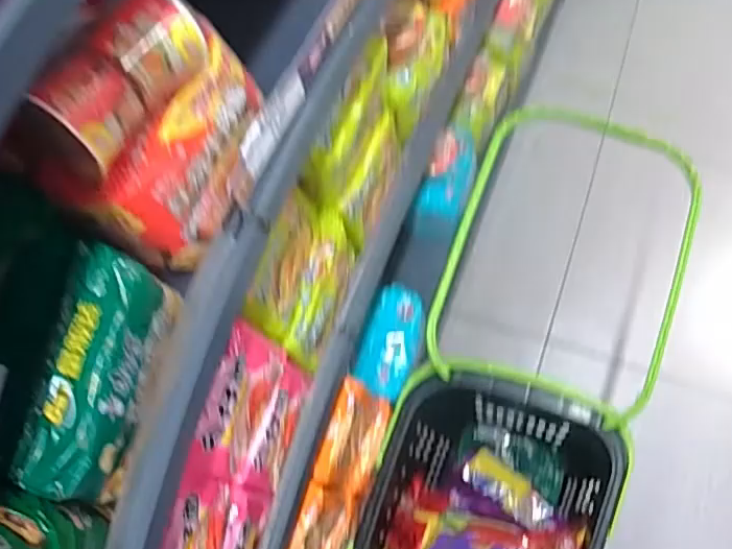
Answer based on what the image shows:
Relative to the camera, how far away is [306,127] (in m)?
0.667

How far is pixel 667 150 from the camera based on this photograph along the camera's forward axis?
1.005 m

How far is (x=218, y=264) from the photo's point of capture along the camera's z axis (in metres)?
0.585

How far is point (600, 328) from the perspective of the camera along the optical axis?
139.2cm

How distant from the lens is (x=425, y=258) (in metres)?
1.319

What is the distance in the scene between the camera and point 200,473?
2.217 ft

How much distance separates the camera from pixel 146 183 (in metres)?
0.502

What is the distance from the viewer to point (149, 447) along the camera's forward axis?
0.531 meters

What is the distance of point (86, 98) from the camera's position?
0.441 meters
